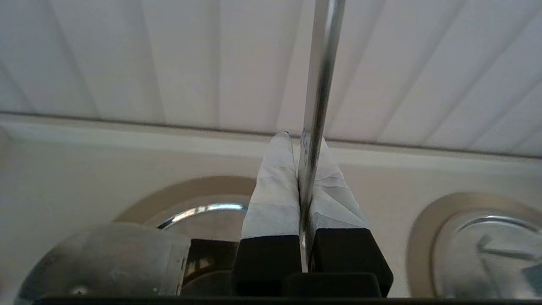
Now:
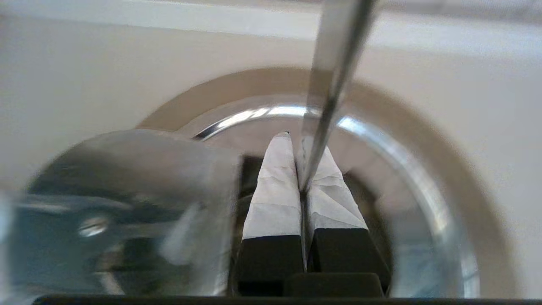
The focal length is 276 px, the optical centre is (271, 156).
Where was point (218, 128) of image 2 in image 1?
[174, 221]
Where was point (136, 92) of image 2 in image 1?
[113, 194]
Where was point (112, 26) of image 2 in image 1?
[98, 146]
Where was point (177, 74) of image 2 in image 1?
[146, 180]
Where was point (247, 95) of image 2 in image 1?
[198, 195]
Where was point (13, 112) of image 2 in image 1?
[7, 213]
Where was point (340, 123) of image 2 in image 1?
hidden
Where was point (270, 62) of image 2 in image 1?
[216, 171]
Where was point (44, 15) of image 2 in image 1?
[45, 137]
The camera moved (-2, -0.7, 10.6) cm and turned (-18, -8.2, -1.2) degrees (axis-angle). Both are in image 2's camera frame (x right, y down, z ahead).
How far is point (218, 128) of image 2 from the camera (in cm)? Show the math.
In image 1: (174, 221)
Lens distortion: small
Corrected for the turn = (174, 221) rotated by (18, 8.2, 1.2) degrees = (218, 131)
Disparity in y = 131 - 128 = 3 px, too small to triangulate
Estimated depth ≈ 24.1 cm
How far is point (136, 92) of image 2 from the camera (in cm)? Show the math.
In image 1: (113, 194)
Lens distortion: small
Corrected for the turn = (113, 194) rotated by (18, 8.2, 1.2) degrees = (161, 104)
Disparity in x = 161 - 136 = 25 px
Pixels from centre = 161 - 271 = -110 px
Depth = (focal length * move right - pixels from centre * move ahead) / disparity = (276 * (-2) - (-110) * 10.6) / 25 = (-552 - (-1166)) / 25 = 614 / 25 = 24.6 cm
